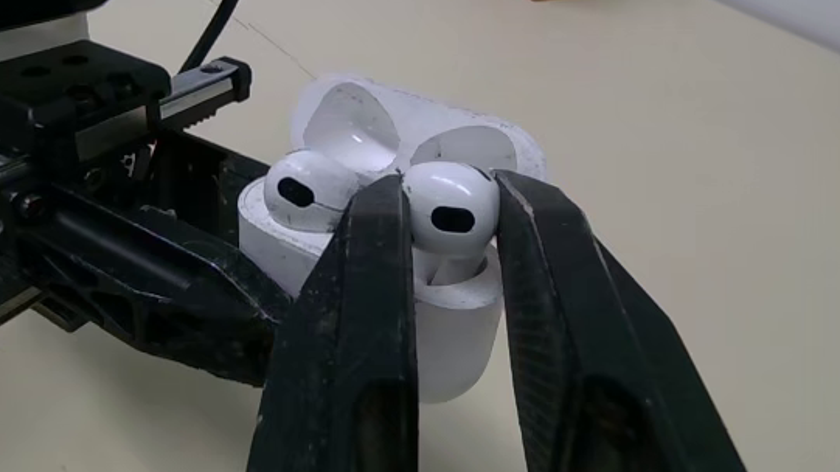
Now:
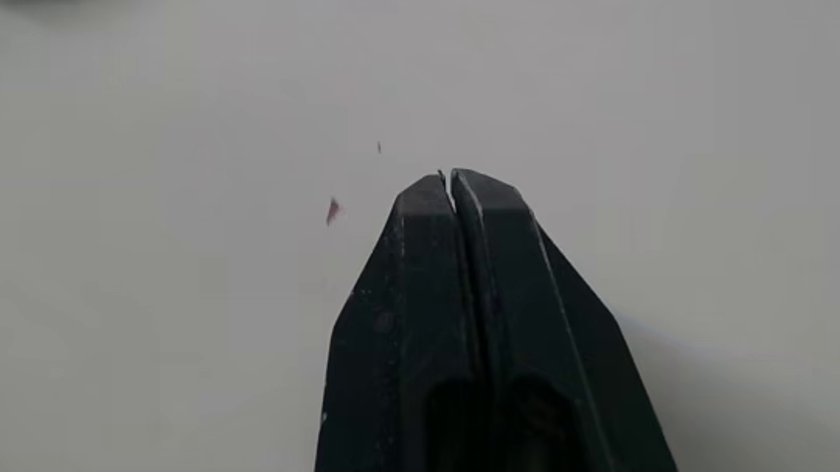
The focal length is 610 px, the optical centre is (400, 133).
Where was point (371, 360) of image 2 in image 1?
on the gripper
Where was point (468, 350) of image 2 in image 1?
on the gripper
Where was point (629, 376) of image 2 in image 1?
on the gripper
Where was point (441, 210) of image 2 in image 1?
on the gripper
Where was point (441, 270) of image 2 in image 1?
on the gripper
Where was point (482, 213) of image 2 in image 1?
on the gripper
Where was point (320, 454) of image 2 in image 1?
on the gripper
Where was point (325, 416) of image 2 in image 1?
on the gripper
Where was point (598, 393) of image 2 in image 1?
on the gripper
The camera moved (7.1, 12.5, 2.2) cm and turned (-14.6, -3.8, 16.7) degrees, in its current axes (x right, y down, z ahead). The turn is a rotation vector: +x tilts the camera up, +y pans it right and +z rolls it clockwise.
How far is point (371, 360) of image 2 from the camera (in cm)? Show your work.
Match in image 1: it moves with the camera, so can't triangulate
Depth ≈ 6.2 cm
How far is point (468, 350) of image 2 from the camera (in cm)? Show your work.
Match in image 1: it moves with the camera, so can't triangulate
Depth ≈ 6.1 cm
